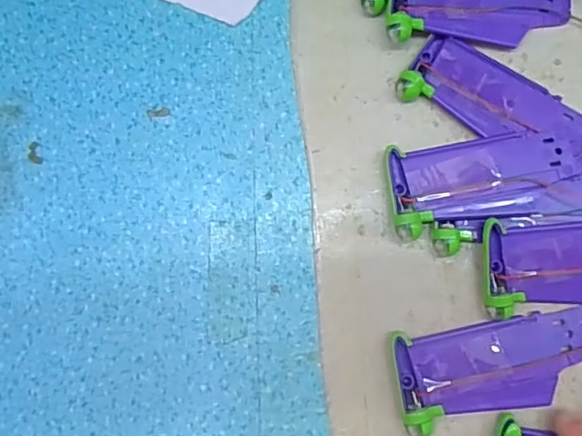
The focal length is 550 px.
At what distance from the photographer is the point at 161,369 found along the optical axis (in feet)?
0.88

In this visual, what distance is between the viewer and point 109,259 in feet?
0.90

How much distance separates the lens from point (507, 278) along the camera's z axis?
0.25 metres

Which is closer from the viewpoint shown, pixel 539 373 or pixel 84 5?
pixel 539 373

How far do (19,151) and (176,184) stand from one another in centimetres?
8.3

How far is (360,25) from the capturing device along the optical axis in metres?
0.27

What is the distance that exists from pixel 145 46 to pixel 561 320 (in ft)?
0.80

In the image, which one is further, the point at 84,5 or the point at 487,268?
the point at 84,5

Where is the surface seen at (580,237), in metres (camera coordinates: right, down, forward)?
(0.132, 0.008, 0.250)

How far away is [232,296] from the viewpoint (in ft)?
0.88

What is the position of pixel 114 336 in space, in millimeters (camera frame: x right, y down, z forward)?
(-84, 55, 272)

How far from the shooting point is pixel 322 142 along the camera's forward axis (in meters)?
0.27

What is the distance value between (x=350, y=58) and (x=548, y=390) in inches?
7.03

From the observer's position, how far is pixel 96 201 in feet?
0.91

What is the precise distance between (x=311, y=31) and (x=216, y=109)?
63 millimetres

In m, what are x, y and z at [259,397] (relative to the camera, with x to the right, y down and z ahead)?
(-0.014, 0.081, 0.263)

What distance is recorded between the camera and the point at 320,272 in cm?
26.7

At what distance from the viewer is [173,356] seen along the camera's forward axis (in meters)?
0.27

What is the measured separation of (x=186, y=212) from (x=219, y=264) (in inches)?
1.20

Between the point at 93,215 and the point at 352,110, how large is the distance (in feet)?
0.46
